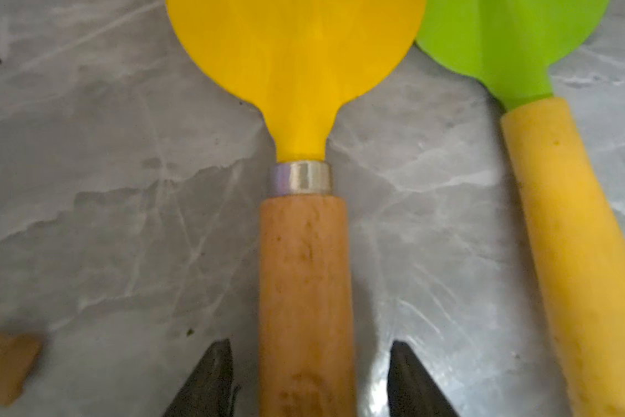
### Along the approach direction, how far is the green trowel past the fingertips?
0.057m in the pointing direction.

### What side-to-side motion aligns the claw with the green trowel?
My estimate is 0.061m right.

